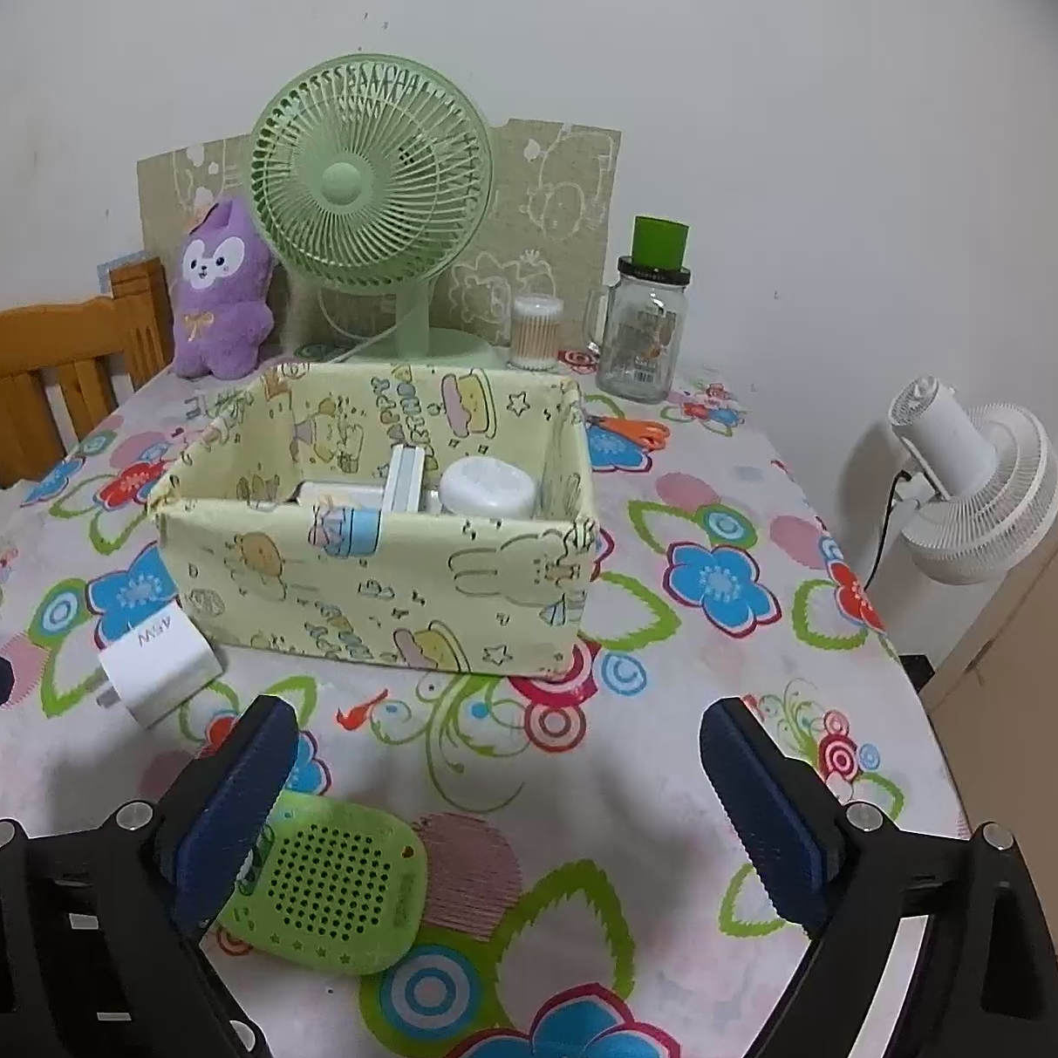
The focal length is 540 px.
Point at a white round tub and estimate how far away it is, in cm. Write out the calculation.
Location: (489, 487)
Endpoints: (439, 481), (539, 493)
Span in the image = sqrt((539 - 439)^2 + (493 - 481)^2) = 101 px
Physical span: about 5.4 cm
Distance from the camera = focal length * physical span / span in the image = 540 * 5.4 / 101 = 28.9 cm
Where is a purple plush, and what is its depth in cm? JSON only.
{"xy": [223, 290], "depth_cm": 48.3}
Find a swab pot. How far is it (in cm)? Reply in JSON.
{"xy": [535, 334], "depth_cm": 54.3}
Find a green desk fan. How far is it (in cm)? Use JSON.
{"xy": [372, 186], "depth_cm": 32.4}
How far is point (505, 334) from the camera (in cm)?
62.3
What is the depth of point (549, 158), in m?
0.477
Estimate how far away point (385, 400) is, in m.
0.322
